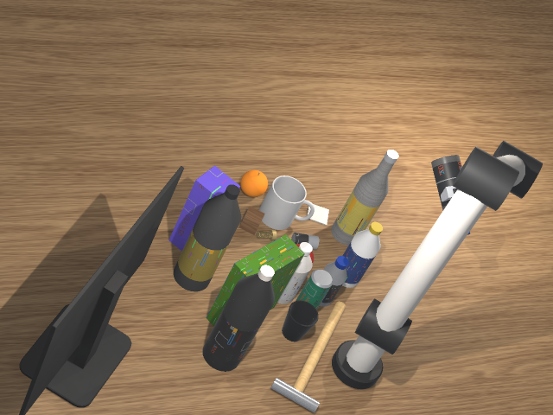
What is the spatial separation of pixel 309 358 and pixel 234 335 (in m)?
0.250

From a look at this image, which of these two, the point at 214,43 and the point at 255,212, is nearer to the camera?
the point at 255,212

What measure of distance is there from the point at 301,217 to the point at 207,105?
16.62 inches

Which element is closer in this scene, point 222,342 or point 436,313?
point 222,342

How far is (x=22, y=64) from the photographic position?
3.276 meters

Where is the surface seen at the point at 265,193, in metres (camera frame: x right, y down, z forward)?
(-0.027, -0.036, 3.276)

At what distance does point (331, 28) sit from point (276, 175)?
0.666m

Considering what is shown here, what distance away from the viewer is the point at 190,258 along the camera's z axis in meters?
2.924

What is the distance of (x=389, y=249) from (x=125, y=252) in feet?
3.042

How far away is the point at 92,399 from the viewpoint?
270.4 cm

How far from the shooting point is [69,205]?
3.033m

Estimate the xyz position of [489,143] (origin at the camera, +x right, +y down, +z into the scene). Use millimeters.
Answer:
(604, -182, 3709)

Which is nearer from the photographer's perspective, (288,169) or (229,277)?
(229,277)

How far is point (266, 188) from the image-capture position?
3.230 m

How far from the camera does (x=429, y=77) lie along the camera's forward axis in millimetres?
3810

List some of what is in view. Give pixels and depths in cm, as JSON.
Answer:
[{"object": "monitor", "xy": [84, 322], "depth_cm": 258.9}]

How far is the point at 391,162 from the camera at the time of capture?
306.8 centimetres

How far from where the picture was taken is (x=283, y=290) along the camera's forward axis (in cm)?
299.2
